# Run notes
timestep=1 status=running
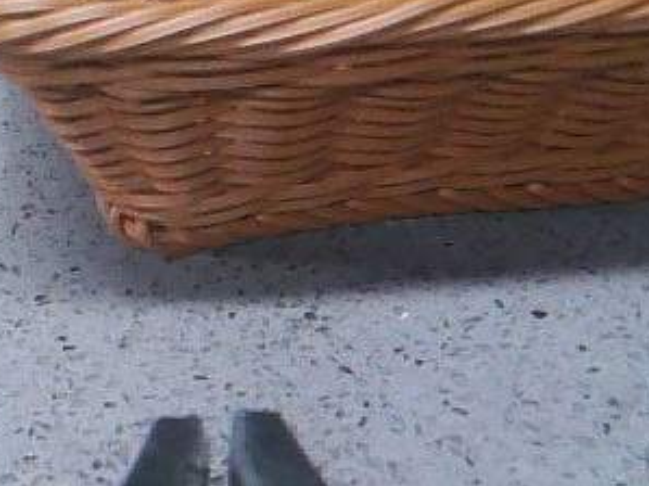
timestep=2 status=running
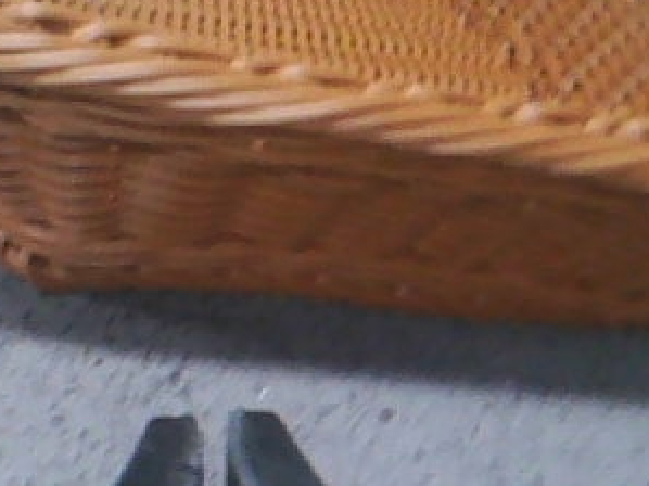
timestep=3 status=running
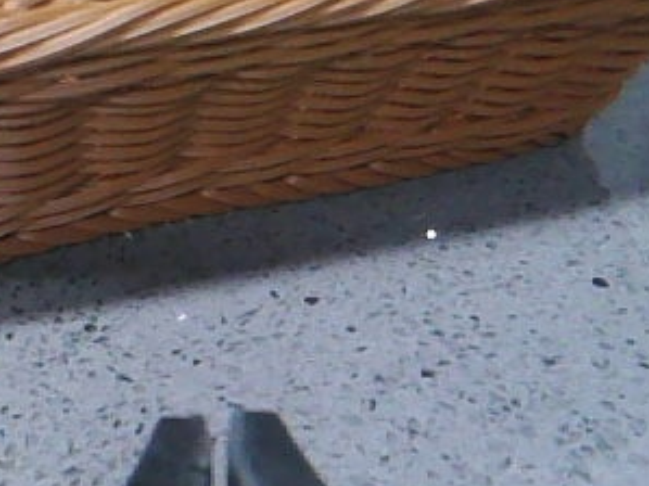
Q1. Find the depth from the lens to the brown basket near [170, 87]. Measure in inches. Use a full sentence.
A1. The camera depth at the brown basket near [170, 87] is 7.3 in.

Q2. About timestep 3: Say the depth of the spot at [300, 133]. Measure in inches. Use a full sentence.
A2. The camera sees the spot at [300, 133] at a depth of 8.4 in.

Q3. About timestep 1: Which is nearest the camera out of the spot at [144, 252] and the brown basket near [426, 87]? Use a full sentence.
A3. Between the spot at [144, 252] and the brown basket near [426, 87], the one that comes first in depth is the brown basket near [426, 87].

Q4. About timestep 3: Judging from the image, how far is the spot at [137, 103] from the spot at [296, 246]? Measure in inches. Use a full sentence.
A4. The estimated distance from the spot at [296, 246] to the spot at [137, 103] is 2.3 in.

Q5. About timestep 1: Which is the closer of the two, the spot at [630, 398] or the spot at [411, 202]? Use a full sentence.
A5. Weighing the spot at [630, 398] against the spot at [411, 202] for camera distance, the nearer is the spot at [630, 398].

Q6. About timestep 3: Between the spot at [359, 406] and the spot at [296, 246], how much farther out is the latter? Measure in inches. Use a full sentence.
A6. From the camera, the spot at [296, 246] is more distant than the spot at [359, 406] by 1.5 in.

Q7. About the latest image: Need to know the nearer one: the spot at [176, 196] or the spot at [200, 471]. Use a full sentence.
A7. Of the spot at [176, 196] and the spot at [200, 471], nearest the camera position is the spot at [200, 471].

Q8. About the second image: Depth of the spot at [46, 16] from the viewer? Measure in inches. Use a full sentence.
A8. The range from the camera to the spot at [46, 16] is 6.5 in.

